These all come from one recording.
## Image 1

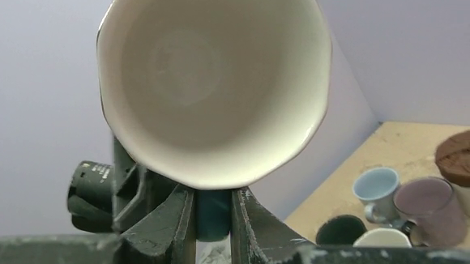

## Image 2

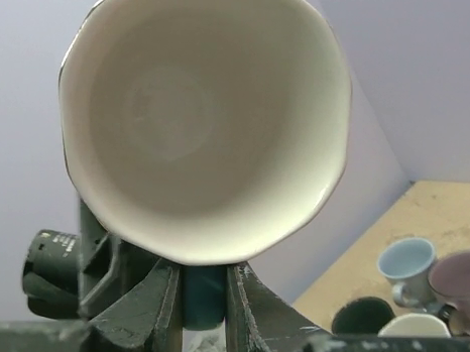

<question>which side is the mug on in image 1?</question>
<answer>Right</answer>
